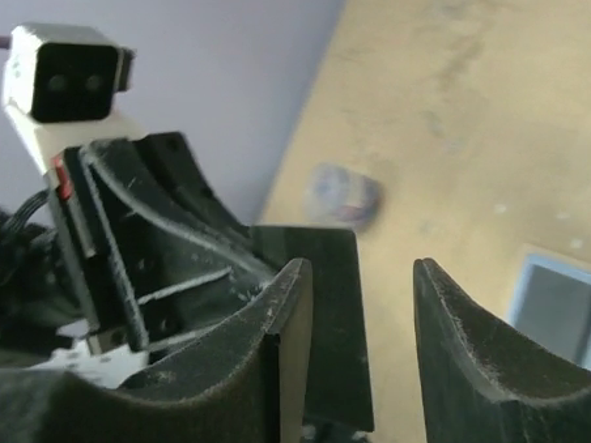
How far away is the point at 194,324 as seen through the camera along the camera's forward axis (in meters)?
0.265

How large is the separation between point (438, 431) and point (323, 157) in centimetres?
58.1

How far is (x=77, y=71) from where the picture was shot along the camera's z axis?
0.283m

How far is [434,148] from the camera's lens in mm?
480

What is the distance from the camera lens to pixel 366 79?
616mm

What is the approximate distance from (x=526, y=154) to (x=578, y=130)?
0.044 m

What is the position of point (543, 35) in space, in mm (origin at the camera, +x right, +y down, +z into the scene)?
(180, -136, 392)

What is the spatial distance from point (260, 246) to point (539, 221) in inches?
8.23

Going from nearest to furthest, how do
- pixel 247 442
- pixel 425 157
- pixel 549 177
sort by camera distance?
pixel 247 442 < pixel 549 177 < pixel 425 157

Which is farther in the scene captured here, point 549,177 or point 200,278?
point 549,177

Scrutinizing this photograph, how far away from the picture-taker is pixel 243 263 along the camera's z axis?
241 millimetres

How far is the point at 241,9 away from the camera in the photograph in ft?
2.368

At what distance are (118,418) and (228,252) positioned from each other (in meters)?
0.202

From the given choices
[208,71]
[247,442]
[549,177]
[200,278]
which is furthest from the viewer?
[208,71]

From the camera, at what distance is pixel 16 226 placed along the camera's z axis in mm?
315

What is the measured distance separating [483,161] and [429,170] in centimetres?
6.4

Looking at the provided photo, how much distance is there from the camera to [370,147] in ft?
1.890

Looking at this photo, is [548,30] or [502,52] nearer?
[548,30]

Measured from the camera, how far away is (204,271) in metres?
0.256

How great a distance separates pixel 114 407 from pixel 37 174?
2.468 feet

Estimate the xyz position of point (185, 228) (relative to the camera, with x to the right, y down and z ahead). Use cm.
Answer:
(-4.7, 0.3, 25.5)

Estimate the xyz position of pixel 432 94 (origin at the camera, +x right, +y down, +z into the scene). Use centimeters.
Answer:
(12.4, -11.5, 50.0)

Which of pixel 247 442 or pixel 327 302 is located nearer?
pixel 247 442
